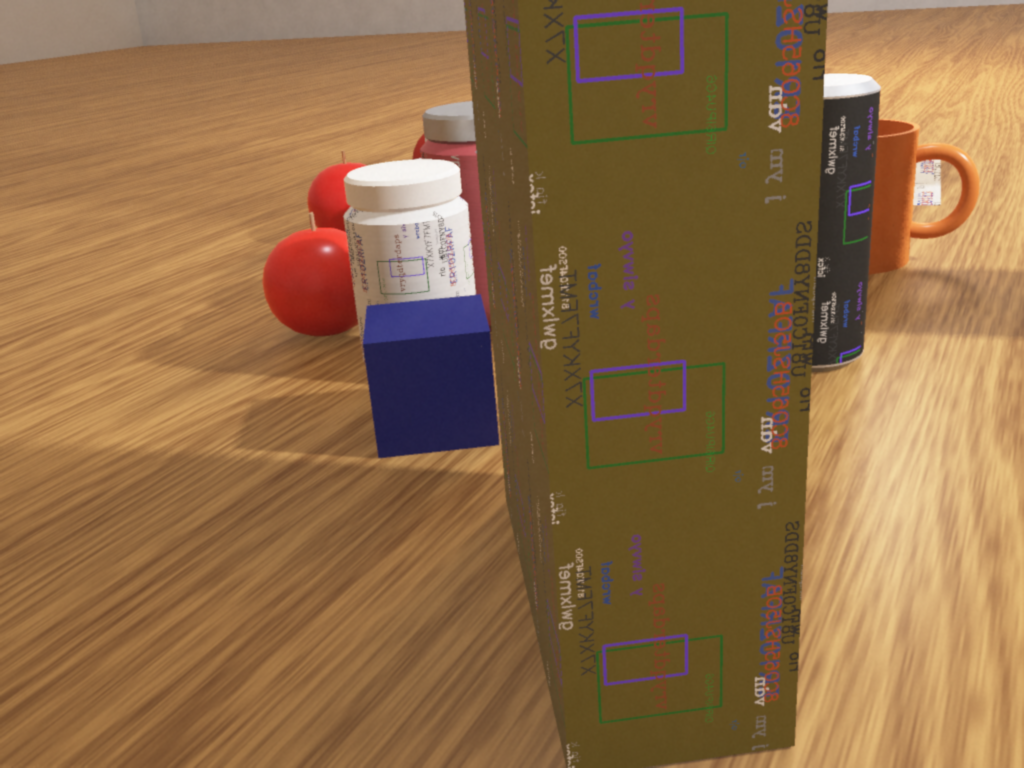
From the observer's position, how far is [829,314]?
0.472 meters

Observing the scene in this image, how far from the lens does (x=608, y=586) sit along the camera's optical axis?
0.770 ft

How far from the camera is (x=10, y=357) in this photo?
0.596m

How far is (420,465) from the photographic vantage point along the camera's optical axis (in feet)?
1.396

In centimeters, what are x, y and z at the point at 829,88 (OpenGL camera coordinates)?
(13.7, 12.8, -43.6)

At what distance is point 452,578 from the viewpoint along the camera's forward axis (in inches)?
13.56

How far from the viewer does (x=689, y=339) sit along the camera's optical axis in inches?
8.42

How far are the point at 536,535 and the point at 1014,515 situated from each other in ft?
0.626

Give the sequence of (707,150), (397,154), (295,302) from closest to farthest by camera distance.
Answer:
1. (707,150)
2. (295,302)
3. (397,154)

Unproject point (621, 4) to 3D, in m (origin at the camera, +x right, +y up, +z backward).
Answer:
(0.020, 0.070, -0.187)

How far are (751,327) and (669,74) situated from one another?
0.056 meters

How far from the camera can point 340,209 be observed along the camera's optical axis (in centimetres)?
76.1

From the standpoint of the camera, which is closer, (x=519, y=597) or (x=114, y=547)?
(x=519, y=597)

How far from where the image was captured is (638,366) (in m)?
0.215

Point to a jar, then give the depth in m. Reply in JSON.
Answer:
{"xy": [407, 234], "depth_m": 0.477}

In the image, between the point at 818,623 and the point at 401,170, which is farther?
the point at 401,170

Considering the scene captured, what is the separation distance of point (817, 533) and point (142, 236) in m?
0.694

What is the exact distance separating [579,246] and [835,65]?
166.8cm
